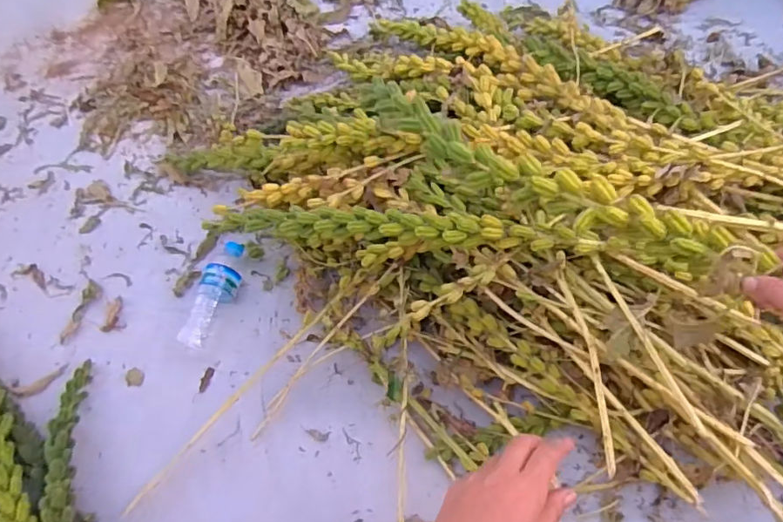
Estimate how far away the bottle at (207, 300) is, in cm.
90.9
